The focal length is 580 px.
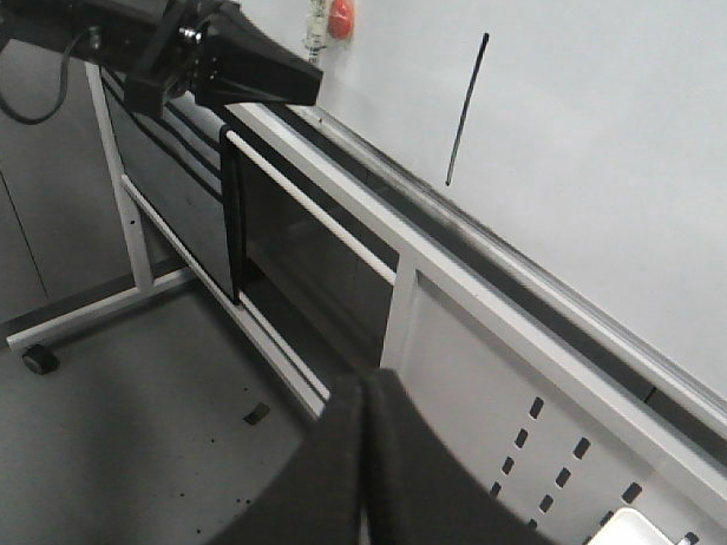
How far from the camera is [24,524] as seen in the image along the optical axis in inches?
40.18

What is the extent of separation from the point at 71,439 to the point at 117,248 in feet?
1.283

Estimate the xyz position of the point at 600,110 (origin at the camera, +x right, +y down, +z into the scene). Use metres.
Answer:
(0.117, -0.080, 0.284)

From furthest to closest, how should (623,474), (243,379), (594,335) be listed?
(243,379)
(623,474)
(594,335)

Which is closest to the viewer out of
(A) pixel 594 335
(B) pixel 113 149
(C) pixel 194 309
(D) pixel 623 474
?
(A) pixel 594 335

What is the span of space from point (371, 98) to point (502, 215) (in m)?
0.136

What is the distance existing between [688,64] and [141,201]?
0.969 metres

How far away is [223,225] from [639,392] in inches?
21.78

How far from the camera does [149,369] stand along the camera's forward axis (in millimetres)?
1290

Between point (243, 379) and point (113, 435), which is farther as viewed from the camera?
point (243, 379)

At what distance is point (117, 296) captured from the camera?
132.8cm

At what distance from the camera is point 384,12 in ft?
1.238

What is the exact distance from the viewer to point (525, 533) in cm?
6.4

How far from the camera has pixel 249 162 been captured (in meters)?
0.655

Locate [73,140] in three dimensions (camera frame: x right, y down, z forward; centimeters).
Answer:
(-50.9, -23.2, 102.5)

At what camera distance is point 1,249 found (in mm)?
1089

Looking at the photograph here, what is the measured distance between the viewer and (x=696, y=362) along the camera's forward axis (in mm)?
297

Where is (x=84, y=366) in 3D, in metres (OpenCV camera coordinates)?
(-0.609, 0.204, 1.282)

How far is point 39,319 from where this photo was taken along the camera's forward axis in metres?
1.248

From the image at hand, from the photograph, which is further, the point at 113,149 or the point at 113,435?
the point at 113,435

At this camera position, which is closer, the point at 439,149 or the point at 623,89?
the point at 623,89

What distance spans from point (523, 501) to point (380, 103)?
338 millimetres

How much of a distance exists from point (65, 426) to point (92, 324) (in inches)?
10.46
